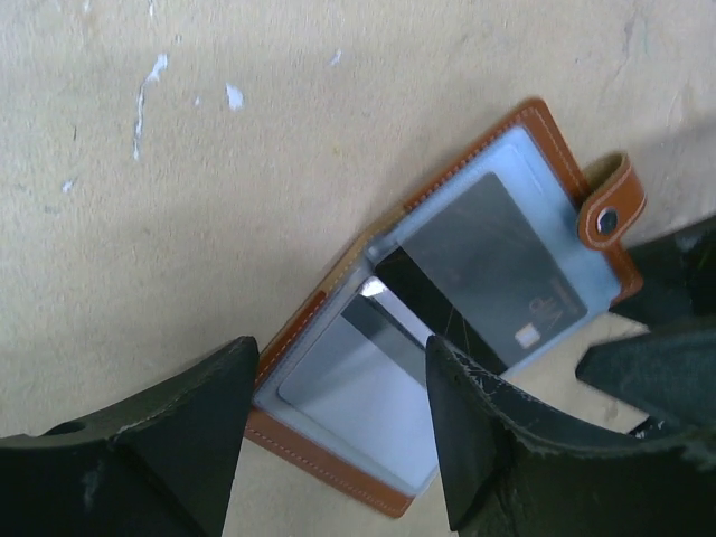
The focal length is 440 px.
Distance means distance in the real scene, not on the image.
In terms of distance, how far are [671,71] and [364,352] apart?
21.5 cm

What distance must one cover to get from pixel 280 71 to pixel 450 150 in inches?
2.82

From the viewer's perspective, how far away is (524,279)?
17.0 centimetres

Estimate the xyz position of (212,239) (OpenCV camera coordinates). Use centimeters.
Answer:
(-4.8, -1.0, 13.9)

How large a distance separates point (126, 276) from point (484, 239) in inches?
4.69

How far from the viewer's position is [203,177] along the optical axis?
0.134 metres

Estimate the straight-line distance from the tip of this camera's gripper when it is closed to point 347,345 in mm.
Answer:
12

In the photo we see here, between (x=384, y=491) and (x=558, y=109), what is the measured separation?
184 mm

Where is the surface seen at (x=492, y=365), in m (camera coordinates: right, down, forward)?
(0.056, 0.040, 0.187)

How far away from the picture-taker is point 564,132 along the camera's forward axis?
197 millimetres

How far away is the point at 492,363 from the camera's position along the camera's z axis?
0.614 ft

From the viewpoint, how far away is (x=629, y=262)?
18.2 cm

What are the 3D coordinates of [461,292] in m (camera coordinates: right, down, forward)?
(0.037, 0.008, 0.166)

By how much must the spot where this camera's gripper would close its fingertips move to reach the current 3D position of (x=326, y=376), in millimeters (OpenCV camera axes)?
(-6, 13, 11)

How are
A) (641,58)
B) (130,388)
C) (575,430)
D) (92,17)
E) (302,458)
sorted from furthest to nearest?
(641,58)
(302,458)
(130,388)
(92,17)
(575,430)

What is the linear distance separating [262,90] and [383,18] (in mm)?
50

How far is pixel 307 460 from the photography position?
0.544 ft

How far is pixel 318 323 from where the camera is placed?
6.06 inches

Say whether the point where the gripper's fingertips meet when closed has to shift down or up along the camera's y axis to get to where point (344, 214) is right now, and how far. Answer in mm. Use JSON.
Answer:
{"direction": "up", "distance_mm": 46}

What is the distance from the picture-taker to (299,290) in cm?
15.6

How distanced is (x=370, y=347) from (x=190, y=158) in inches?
3.54

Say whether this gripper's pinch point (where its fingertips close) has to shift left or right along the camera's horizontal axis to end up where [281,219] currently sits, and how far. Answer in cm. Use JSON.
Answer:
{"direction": "left", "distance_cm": 2.0}

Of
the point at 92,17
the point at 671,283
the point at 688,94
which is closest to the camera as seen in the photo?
the point at 92,17

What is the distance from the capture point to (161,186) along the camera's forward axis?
129 mm

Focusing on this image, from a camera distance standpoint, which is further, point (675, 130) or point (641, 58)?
point (675, 130)

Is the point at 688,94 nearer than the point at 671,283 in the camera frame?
No
